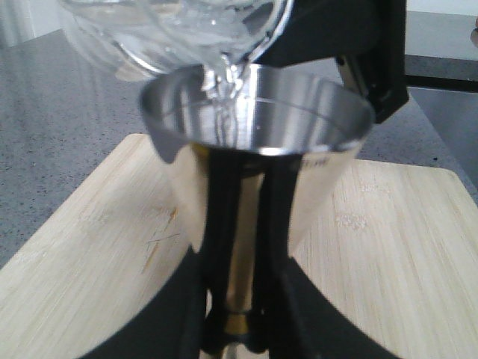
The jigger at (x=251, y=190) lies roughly 0.057 m from the fingertips.
